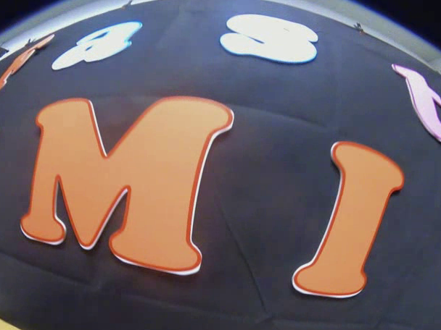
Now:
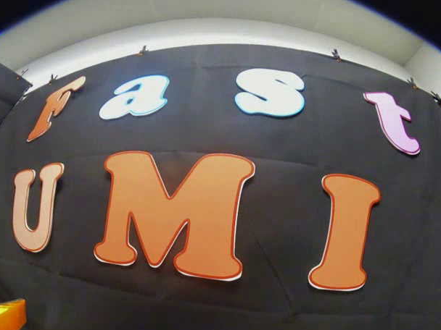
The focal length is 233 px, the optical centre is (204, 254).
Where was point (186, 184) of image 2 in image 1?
[129, 138]
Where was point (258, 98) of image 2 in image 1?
[253, 40]
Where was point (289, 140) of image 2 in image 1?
[291, 89]
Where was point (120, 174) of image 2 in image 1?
[50, 128]
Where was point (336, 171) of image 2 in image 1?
[353, 140]
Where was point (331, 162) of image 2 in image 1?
[347, 127]
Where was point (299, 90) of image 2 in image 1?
[312, 42]
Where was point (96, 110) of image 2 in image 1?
[51, 62]
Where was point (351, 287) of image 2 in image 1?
[344, 293]
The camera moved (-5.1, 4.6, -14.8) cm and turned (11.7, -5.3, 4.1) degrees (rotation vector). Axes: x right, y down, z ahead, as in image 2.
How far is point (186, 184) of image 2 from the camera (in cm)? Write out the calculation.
In image 1: (129, 138)
Lens distortion: too large to triangulate
Estimated depth ≈ 47.9 cm
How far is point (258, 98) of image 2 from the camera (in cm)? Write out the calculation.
In image 1: (253, 40)
Lens distortion: too large to triangulate
Estimated depth ≈ 45.6 cm
